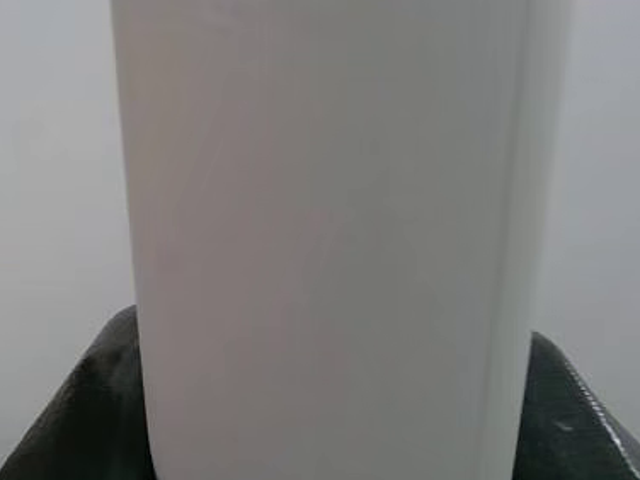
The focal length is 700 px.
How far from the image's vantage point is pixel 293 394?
54 millimetres

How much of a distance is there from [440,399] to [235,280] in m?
0.02

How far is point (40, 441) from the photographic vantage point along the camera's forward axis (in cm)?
5.8

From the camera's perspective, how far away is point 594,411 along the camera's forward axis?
0.218 feet

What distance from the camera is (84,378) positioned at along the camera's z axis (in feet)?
0.21

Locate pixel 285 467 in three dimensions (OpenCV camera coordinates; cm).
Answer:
(-0.3, 1.8, 5.4)

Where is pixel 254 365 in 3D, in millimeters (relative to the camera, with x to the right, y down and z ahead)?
(-5, 10, 54)

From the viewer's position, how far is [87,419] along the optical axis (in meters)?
0.06

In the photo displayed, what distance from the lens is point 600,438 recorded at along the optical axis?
0.206 feet

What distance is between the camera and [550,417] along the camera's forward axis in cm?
6.5

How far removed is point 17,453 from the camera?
0.06 m
